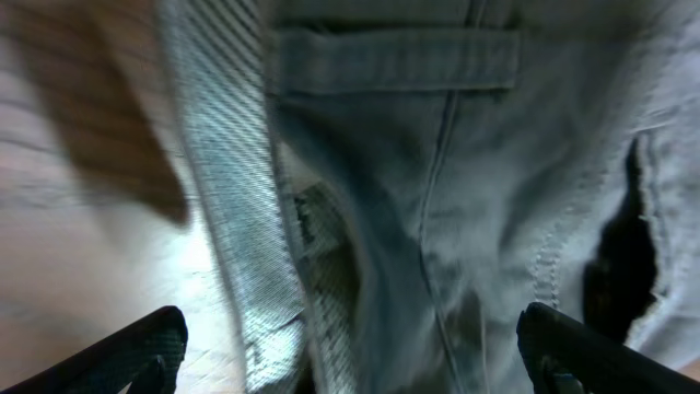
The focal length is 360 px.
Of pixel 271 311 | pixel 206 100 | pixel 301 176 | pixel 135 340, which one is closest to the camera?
pixel 135 340

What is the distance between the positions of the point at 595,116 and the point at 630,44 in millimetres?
28

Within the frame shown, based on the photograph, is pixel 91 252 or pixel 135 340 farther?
pixel 91 252

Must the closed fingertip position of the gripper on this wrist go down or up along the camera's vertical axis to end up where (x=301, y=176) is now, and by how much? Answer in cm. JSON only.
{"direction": "up", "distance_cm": 4.0}

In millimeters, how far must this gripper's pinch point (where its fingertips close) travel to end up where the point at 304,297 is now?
48

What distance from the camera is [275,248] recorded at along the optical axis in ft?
0.41

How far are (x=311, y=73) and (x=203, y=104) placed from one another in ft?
0.10

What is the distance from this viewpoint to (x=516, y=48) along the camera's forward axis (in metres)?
0.12

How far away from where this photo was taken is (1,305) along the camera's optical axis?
0.347 ft

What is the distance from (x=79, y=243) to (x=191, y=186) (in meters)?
0.04

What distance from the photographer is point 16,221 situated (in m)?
0.10

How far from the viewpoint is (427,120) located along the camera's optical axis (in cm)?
12.0

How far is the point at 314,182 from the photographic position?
0.12 metres

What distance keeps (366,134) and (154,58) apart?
0.06 meters

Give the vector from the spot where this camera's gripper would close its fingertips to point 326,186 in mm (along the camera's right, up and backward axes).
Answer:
(-8, 37, -25)

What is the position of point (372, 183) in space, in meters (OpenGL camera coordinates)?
(0.007, 0.005, -0.126)

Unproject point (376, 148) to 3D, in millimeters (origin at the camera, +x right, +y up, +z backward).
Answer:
(8, 17, -120)

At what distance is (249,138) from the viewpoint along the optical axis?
0.341 ft

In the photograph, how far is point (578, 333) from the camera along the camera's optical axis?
0.07m

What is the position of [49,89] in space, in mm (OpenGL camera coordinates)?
(-71, 25, -82)

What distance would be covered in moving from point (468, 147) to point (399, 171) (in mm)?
28

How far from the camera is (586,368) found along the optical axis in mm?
70

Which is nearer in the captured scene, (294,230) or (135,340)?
(135,340)

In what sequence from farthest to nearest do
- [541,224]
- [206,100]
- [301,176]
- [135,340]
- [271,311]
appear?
1. [541,224]
2. [271,311]
3. [301,176]
4. [206,100]
5. [135,340]

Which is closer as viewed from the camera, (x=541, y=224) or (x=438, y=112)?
(x=438, y=112)

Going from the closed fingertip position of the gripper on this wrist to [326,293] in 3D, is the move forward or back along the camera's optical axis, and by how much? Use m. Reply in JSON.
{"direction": "forward", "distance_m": 0.046}

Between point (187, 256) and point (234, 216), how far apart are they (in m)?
0.02
